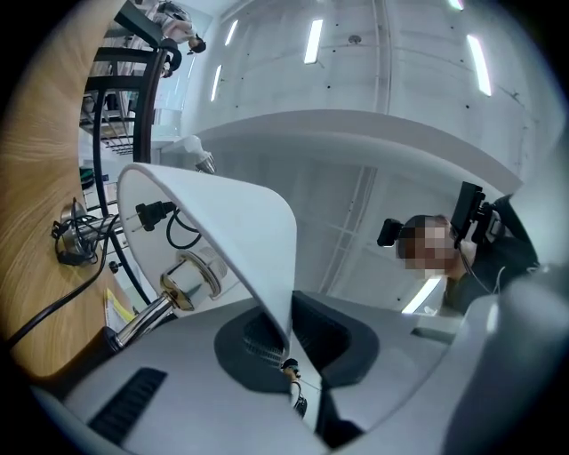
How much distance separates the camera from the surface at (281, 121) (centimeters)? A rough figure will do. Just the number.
120
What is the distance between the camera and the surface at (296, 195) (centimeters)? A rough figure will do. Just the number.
289
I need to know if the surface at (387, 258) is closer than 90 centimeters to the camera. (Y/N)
N.
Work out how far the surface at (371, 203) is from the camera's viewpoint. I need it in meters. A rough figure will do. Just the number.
1.99
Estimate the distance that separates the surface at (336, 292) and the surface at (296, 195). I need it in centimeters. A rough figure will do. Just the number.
239
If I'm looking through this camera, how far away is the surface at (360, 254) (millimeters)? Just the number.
2308
